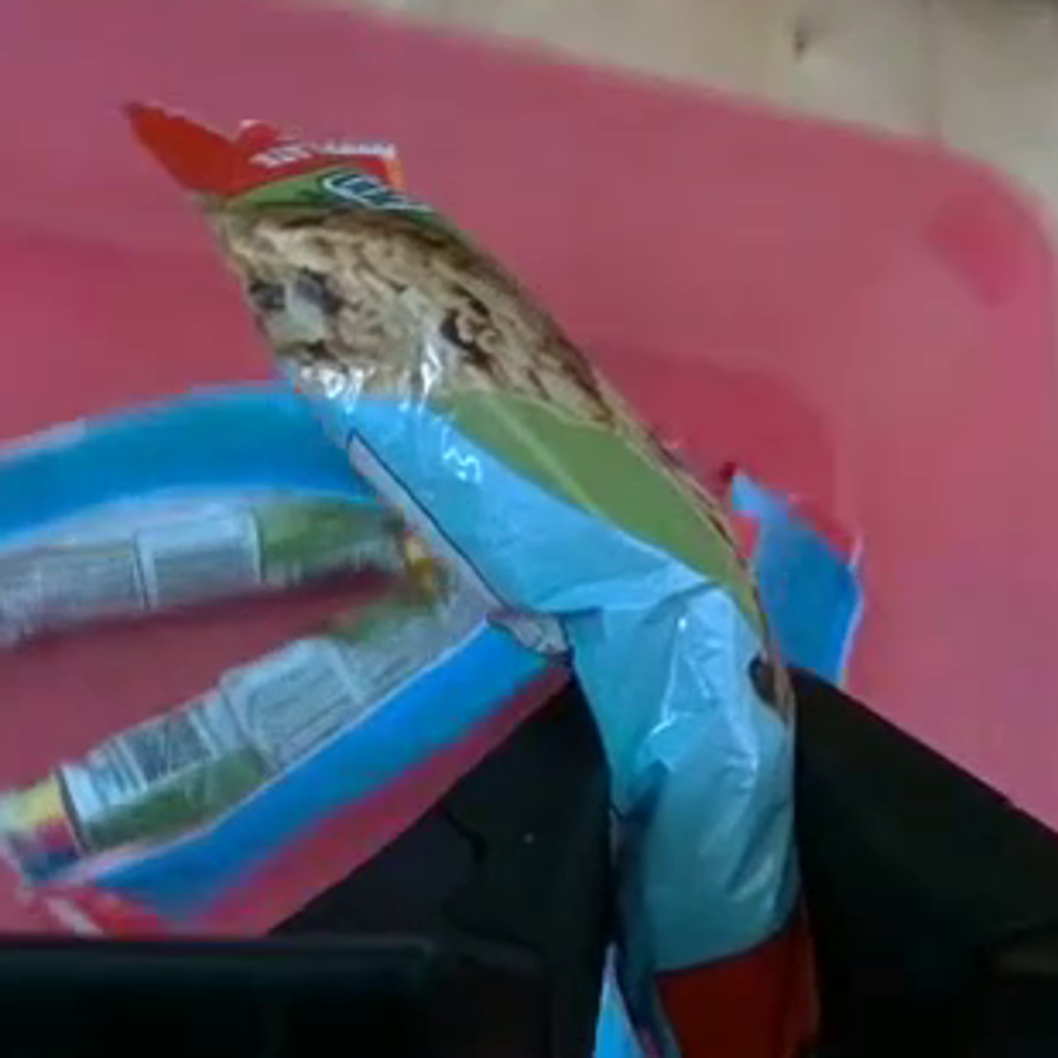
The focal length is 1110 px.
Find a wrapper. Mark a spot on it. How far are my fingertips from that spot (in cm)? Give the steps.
Where the fingertips would meet: at (681, 719), depth: about 11.0 cm
Wrapper: at (474, 412), depth: about 8.9 cm
Forward = object depth - fingertip depth = 8.9 - 11.0 = -2.1 cm
Right of the fingertips: about -1.8 cm
Down from the fingertips: about -2.8 cm
Total distance = sqrt(forward^2 + right^2 + down^2) = sqrt((-2.1)^2 + (-1.8)^2 + (-2.8)^2) = 3.9 cm
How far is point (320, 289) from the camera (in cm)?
9.5
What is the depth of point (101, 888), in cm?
16.1
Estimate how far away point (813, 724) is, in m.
0.091
